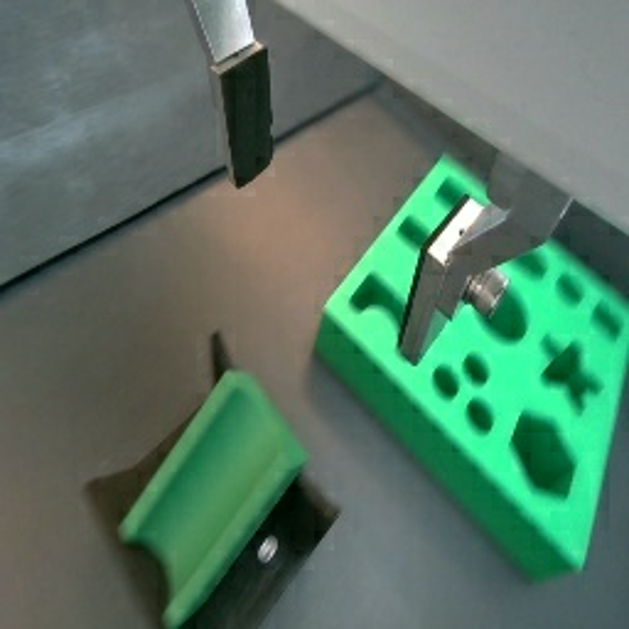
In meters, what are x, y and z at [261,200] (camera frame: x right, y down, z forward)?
(-0.051, -0.096, 0.429)

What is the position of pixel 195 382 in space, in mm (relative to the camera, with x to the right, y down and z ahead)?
(-94, 43, 322)

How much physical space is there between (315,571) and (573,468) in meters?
0.208

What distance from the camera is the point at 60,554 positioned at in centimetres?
25.3

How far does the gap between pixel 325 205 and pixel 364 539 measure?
271mm

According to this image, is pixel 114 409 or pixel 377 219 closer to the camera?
pixel 114 409

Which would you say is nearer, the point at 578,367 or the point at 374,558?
the point at 374,558

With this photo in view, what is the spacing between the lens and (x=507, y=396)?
311 millimetres

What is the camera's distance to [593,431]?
0.311 metres

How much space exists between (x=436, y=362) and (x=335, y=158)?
0.256 m

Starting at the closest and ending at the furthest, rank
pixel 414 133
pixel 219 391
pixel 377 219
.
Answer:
pixel 219 391
pixel 377 219
pixel 414 133

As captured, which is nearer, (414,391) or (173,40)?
(414,391)

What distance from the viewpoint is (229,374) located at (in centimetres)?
22.8

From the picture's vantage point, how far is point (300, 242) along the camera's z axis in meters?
0.411

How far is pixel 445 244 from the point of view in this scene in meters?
0.112

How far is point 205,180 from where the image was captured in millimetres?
426

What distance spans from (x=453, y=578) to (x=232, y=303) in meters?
0.253

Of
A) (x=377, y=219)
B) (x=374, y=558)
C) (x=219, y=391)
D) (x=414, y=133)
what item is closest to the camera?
(x=219, y=391)

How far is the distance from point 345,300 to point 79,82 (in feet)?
0.932

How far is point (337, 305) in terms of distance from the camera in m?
0.320

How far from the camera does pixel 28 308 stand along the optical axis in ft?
1.059

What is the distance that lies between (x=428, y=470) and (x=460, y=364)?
7.2 cm

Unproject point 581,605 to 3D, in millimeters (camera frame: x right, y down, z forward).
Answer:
(214, 171, 298)
